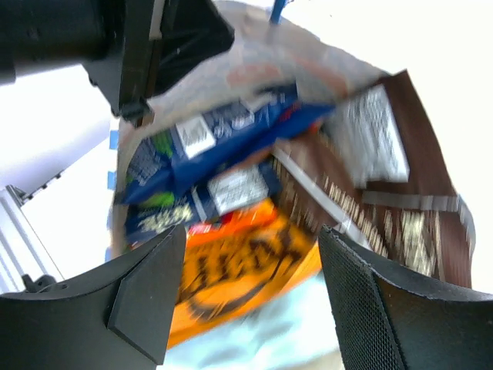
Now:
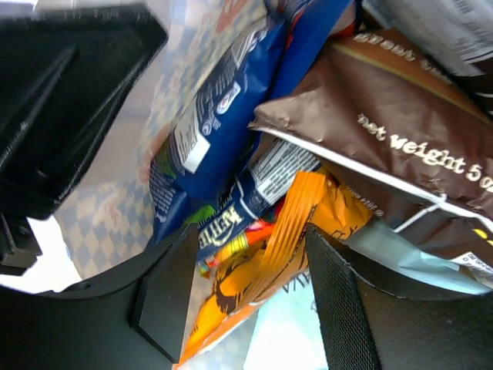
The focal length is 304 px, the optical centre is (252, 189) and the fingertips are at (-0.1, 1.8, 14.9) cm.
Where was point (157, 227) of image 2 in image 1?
[132, 188]
